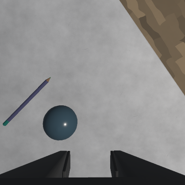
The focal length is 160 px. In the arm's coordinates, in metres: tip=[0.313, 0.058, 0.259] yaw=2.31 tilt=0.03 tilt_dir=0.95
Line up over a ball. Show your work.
Ball: pixel (59, 122)
Spot straight below the gripper: (90, 88)
Gap right in the image ≈ -0.054 m
Gap up in the image ≈ -0.050 m
Image right, in the arm's axes = (cos(yaw), sin(yaw)) = (cos(2.31), sin(2.31)) = (-0.674, 0.739)
Image up, in the arm's axes = (-sin(yaw), cos(yaw)) = (-0.739, -0.674)
Move = gap right * image right + gap up * image up = -0.054 * (-0.674, 0.739) + (-0.050) * (-0.739, -0.674) = (0.073, -0.006) m
New position = tip + move = (0.313, 0.058) + (0.073, -0.006) = (0.386, 0.052) m
Length of the move = sqrt(0.073^2 + (-0.006)^2) = 0.073 m
Lined up to begin with (within 0.02 m)? 0.073 >= 0.02, so no
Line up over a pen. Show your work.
Pen: pixel (26, 102)
Spot straight below the gripper: (90, 88)
Gap right in the image ≈ -0.133 m
Gap up in the image ≈ -0.027 m
Image right, in the arm's axes = (cos(yaw), sin(yaw)) = (cos(2.31), sin(2.31)) = (-0.674, 0.739)
Image up, in the arm's axes = (-sin(yaw), cos(yaw)) = (-0.739, -0.674)
Move = gap right * image right + gap up * image up = -0.133 * (-0.674, 0.739) + (-0.027) * (-0.739, -0.674) = (0.110, -0.080) m
New position = tip + move = (0.313, 0.058) + (0.110, -0.080) = (0.423, -0.022) m
Length of the move = sqrt(0.110^2 + (-0.080)^2) = 0.136 m
Lined up to begin with (within 0.02 m)? 0.136 >= 0.02, so no
